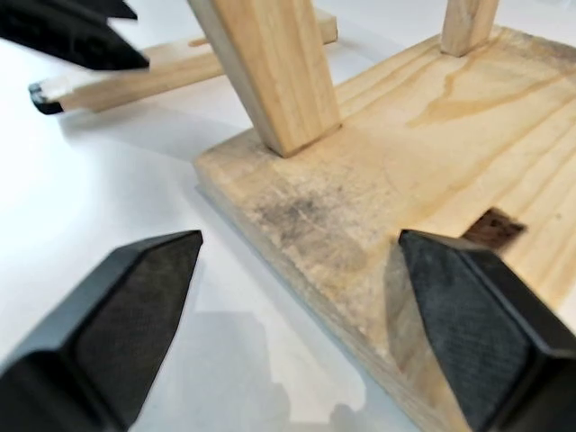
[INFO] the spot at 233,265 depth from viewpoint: 12 centimeters
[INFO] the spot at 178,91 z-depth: 22 centimeters
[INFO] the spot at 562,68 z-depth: 17 centimeters
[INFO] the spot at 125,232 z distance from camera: 14 centimeters
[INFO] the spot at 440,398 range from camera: 8 centimeters
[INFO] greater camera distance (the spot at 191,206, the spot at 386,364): the spot at 191,206
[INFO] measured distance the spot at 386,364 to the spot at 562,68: 22 centimeters
